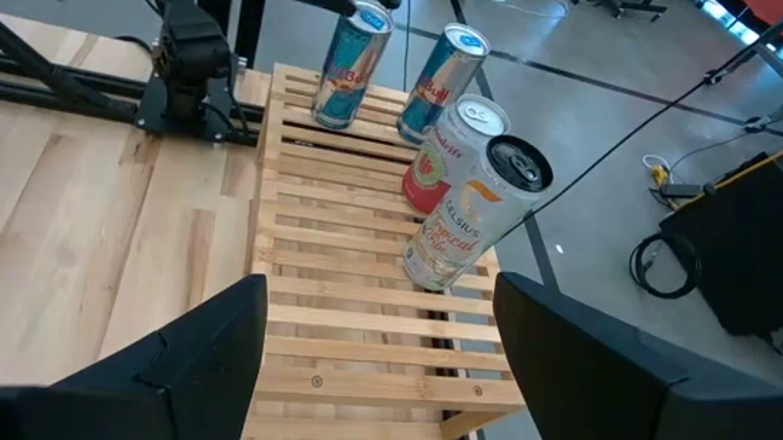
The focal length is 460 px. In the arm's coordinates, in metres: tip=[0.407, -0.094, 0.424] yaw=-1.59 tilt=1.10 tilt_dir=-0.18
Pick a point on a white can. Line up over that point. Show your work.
White can: pixel (483, 207)
Going straight down, the gripper lands: below the image
Error right in the image ≈ 0.139 m
Error up in the image ≈ 0.168 m
Image right, in the arm's axes = (cos(yaw), sin(yaw)) = (cos(-1.59), sin(-1.59)) = (-0.019, -1.000)
Image up, in the arm's axes = (-sin(yaw), cos(yaw)) = (1.000, -0.019)
Move = error right * image right + error up * image up = 0.139 * (-0.019, -1.000) + 0.168 * (1.000, -0.019) = (0.165, -0.142) m
New position = tip + move = (0.407, -0.094) + (0.165, -0.142) = (0.572, -0.236) m
Distance to move = sqrt(0.165^2 + (-0.142)^2) = 0.218 m
Lined up before the move (within 0.02 m)? 0.218 >= 0.02, so no
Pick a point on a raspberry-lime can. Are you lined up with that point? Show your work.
Raspberry-lime can: pixel (474, 121)
Going straight down, the gripper lands: below the image
Error right in the image ≈ 0.154 m
Error up in the image ≈ 0.273 m
Image right, in the arm's axes = (cos(yaw), sin(yaw)) = (cos(-1.59), sin(-1.59)) = (-0.019, -1.000)
Image up, in the arm's axes = (-sin(yaw), cos(yaw)) = (1.000, -0.019)
Move = error right * image right + error up * image up = 0.154 * (-0.019, -1.000) + 0.273 * (1.000, -0.019) = (0.270, -0.159) m
New position = tip + move = (0.407, -0.094) + (0.270, -0.159) = (0.677, -0.253) m
Distance to move = sqrt(0.270^2 + (-0.159)^2) = 0.313 m
Lined up (within 0.02 m)? 0.313 >= 0.02, so no
